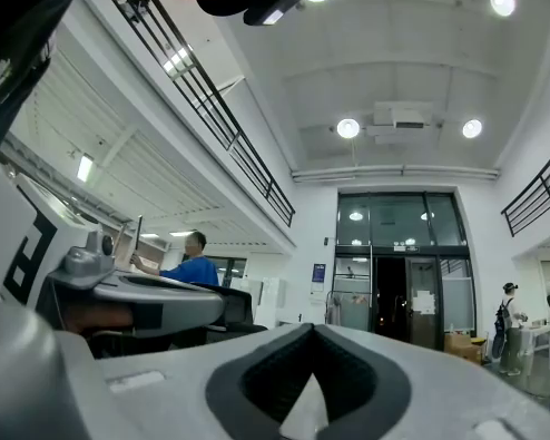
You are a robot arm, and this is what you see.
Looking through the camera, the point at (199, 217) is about 3.42 metres away.
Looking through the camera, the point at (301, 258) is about 4.05 metres away.
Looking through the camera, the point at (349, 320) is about 3.09 metres away.
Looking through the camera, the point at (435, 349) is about 1.87 metres away.
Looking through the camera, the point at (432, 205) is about 3.42 metres away.
